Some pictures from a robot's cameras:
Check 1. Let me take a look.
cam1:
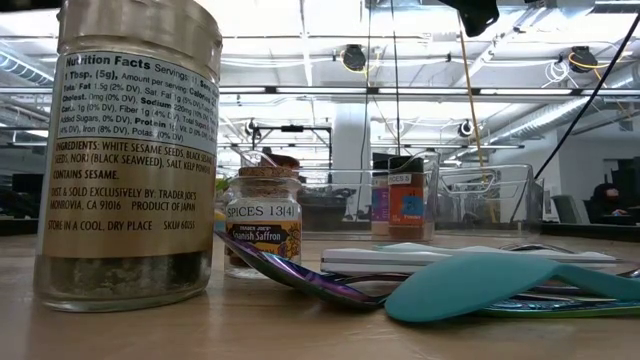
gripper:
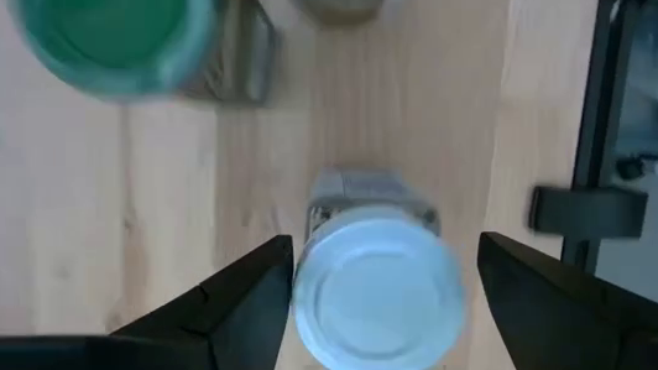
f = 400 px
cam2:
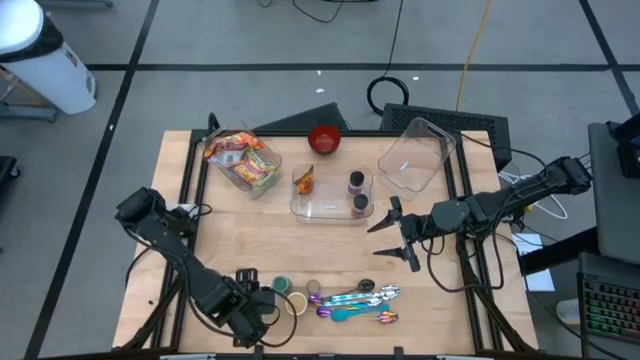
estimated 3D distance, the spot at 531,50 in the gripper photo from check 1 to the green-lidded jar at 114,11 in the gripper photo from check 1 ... 18.7 centimetres
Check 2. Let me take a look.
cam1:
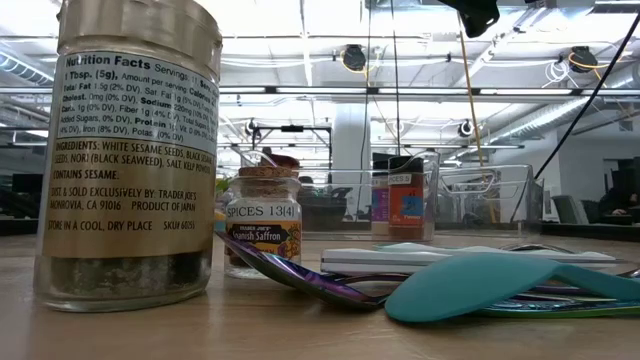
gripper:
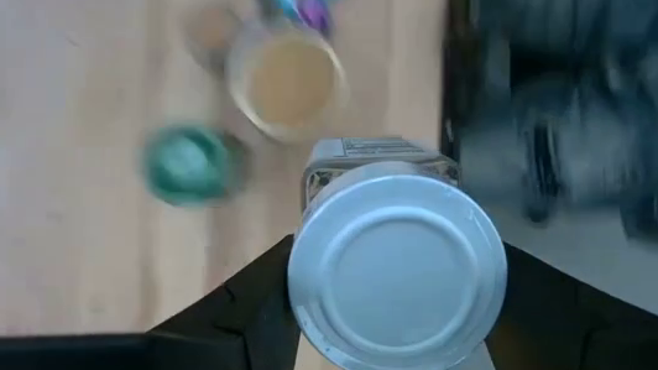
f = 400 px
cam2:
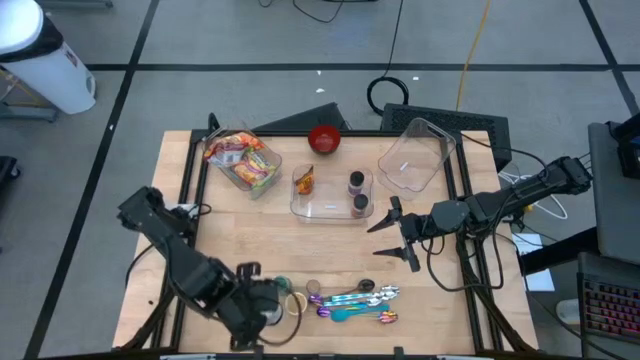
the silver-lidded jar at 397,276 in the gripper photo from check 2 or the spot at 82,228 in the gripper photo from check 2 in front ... the silver-lidded jar at 397,276 in the gripper photo from check 2
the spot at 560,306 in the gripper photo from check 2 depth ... 6.4 centimetres
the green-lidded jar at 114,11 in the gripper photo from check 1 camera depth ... 9.2 centimetres
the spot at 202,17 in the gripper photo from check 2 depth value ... 31.4 centimetres
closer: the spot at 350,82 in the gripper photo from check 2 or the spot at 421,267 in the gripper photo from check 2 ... the spot at 421,267 in the gripper photo from check 2
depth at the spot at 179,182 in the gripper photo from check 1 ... 21.3 centimetres
